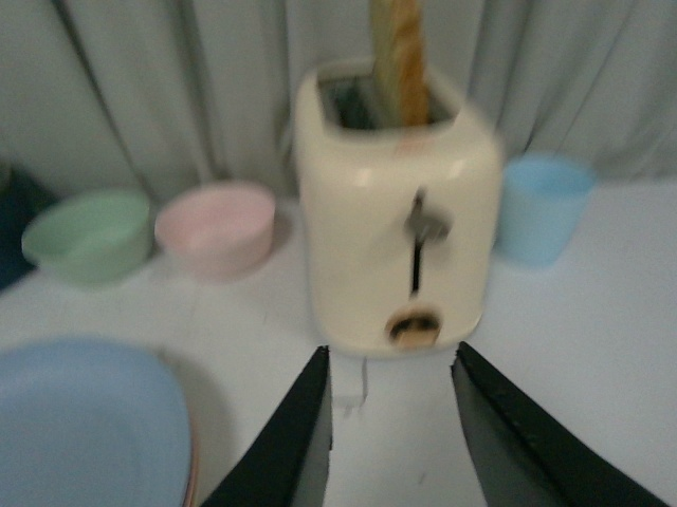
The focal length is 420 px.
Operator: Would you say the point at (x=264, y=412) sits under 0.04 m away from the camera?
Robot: Nope.
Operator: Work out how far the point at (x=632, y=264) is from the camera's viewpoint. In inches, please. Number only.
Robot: 15.4
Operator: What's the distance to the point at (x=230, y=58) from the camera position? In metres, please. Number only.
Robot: 0.369
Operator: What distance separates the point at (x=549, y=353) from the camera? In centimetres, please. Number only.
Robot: 31.4
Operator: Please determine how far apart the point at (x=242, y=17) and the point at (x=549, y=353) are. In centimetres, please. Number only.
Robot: 36.3
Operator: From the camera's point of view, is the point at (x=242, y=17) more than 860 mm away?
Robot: Nope.
